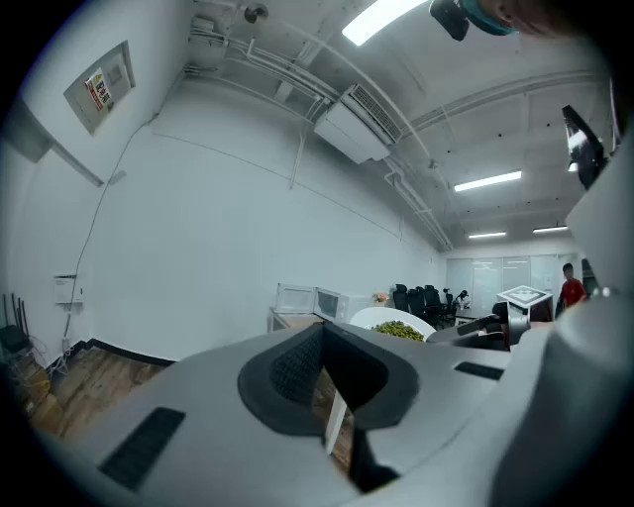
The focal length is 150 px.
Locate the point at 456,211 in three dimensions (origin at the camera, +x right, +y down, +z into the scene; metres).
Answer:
(4.281, -1.222, 3.644)

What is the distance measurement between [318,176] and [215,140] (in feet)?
4.163

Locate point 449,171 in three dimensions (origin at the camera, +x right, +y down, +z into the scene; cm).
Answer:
(281.8, -171.0, 241.7)

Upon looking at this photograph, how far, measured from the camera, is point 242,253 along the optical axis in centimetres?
129.6

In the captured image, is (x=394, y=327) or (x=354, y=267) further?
(x=354, y=267)

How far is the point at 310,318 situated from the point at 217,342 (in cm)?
91.4

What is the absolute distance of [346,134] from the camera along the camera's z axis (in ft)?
5.137

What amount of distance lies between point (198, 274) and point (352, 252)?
6.065 ft

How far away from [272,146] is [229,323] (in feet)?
6.341

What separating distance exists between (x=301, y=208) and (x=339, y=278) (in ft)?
3.354

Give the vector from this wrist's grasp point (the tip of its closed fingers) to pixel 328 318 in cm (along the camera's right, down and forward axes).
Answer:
(6.5, 49.8, 103.5)

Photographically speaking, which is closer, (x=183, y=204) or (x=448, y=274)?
(x=183, y=204)

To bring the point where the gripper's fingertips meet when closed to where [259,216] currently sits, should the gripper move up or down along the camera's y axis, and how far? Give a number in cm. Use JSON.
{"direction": "up", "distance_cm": 39.0}

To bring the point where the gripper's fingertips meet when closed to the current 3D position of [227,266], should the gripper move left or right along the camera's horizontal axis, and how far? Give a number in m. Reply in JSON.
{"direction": "left", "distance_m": 0.831}

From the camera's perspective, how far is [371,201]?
249.1 cm

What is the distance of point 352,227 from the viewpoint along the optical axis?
2150 millimetres

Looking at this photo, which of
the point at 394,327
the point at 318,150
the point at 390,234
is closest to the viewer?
the point at 394,327

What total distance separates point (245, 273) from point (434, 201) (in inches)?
192.13

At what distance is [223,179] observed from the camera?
1200 mm

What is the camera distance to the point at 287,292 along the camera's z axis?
3.961 ft

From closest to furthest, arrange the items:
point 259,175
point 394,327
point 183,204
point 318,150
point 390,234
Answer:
point 394,327 < point 183,204 < point 259,175 < point 318,150 < point 390,234

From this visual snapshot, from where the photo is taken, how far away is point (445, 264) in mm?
5003

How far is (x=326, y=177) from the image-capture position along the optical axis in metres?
1.916

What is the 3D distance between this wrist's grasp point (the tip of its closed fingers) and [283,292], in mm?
1162

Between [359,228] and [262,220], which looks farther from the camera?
[359,228]

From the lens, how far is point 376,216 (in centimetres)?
254.3

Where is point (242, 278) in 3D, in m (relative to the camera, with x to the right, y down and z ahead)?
(-0.714, 0.264, 1.283)
